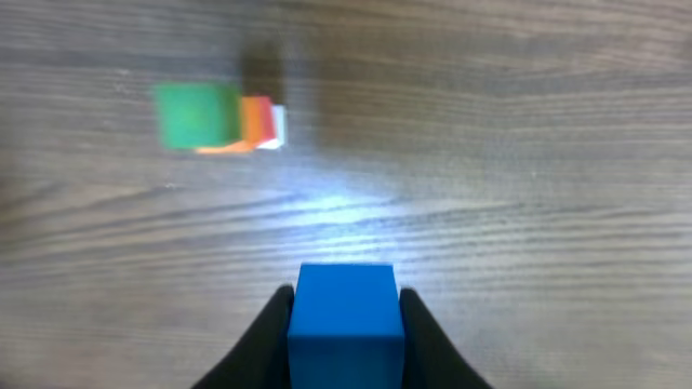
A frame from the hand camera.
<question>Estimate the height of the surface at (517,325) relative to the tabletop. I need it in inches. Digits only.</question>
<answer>0.0</answer>
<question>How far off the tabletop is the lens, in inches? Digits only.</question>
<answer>9.8</answer>
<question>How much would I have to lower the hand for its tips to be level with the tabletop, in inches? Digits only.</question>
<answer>6.3</answer>
